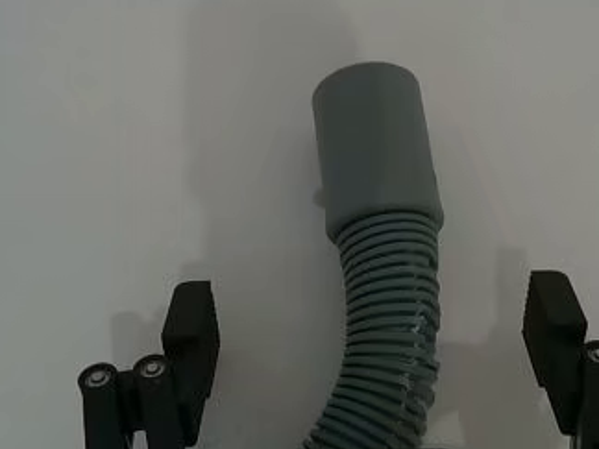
Of pixel (220, 106) and pixel (398, 111), the one sitting further away is pixel (220, 106).
The estimated distance from pixel (124, 418) to pixel (477, 335) is 3.6 inches.
In this image, the depth of pixel (585, 407) is roughly 5.6 inches.
The photo places pixel (124, 418) at a depth of 5.9 inches.
The range from the camera to pixel (111, 143) is 8.3 inches.
